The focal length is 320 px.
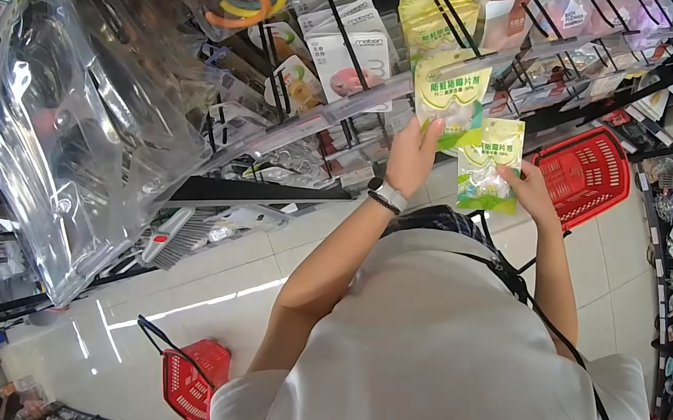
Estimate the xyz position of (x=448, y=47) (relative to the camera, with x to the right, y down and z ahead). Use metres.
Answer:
(0.160, -0.247, 0.414)

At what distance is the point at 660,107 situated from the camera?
0.738 m

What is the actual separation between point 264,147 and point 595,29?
0.633 m

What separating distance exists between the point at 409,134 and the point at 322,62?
0.161 metres

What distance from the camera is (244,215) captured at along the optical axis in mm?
925

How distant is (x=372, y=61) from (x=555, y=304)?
45.2 centimetres

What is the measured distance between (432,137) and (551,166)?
4.042 feet

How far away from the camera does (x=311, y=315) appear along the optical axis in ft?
1.249

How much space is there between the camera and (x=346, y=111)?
0.341 metres

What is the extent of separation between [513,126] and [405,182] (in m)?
0.216

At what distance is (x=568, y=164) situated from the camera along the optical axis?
4.201ft

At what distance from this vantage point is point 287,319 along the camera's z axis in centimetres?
36.8

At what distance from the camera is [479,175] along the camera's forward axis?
501 millimetres

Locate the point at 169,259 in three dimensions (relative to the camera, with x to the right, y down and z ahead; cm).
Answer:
(-56.9, 16.4, 95.9)

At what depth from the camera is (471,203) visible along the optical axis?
526mm

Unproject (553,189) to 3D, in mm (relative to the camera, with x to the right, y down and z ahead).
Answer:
(1042, -97, 1290)

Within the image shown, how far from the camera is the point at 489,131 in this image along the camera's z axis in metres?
0.471

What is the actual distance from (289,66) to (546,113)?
4.087 feet
